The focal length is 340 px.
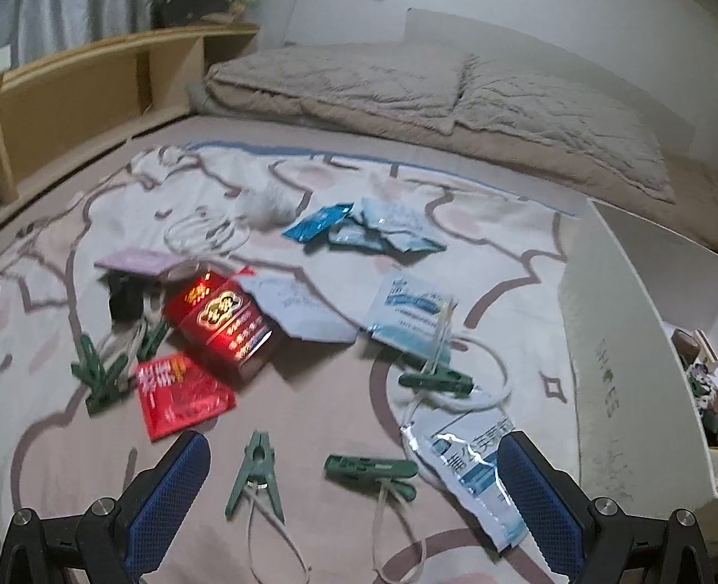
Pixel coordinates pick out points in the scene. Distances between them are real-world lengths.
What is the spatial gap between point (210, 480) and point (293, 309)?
0.122 metres

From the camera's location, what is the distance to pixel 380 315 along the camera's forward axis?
0.796 ft

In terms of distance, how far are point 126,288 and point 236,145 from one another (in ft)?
1.539

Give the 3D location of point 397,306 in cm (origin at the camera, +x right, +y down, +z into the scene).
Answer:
(2.9, 1.1, 25.2)

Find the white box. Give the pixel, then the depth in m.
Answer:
(621, 354), 0.168 m

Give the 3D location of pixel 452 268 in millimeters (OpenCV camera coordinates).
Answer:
(96, -26, 344)

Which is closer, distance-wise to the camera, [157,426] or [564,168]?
[157,426]

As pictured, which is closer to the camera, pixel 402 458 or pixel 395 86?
pixel 402 458

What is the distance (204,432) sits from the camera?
17.9 centimetres

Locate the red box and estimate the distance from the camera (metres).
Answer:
(219, 320), 0.220 metres

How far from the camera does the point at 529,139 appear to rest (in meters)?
0.712

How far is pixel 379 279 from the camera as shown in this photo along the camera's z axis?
313 mm

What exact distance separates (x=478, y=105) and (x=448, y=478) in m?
0.851

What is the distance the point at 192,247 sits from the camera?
1.116ft

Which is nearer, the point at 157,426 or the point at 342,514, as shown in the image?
the point at 342,514

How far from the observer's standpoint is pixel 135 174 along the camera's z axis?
456 millimetres

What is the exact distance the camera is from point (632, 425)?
0.436ft

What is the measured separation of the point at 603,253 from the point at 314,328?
237 mm

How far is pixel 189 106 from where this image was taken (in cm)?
86.5
